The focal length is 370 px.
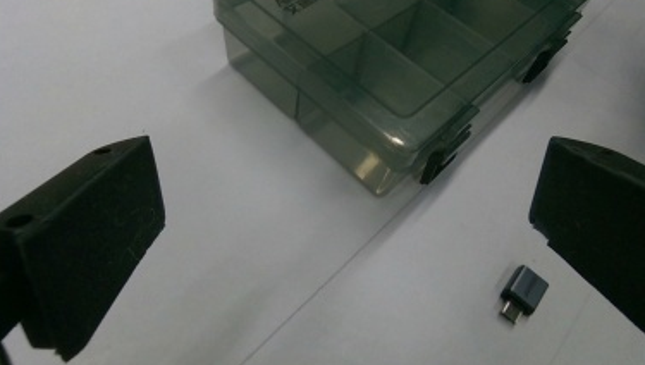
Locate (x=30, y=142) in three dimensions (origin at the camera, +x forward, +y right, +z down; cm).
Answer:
(18.5, -14.6, -2.0)

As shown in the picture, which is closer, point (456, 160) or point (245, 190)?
point (245, 190)

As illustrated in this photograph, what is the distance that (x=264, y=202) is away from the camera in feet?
0.606

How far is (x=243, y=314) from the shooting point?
0.157 meters

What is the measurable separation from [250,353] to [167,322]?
0.119 ft

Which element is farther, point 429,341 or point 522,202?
point 522,202

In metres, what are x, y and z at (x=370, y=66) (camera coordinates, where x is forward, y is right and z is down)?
(0.177, 0.023, -0.055)

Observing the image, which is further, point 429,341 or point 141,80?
point 141,80

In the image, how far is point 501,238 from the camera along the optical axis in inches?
7.51

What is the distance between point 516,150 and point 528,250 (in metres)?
0.064

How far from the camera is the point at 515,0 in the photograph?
22.2cm

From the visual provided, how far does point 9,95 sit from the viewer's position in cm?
19.7

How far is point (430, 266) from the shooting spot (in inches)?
7.04

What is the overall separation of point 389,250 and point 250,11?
139mm

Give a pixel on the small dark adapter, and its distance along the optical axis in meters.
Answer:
[523,290], 0.170 meters

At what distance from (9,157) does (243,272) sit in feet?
0.422

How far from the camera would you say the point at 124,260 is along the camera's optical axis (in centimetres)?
7.5

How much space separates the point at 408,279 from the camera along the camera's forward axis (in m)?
0.174
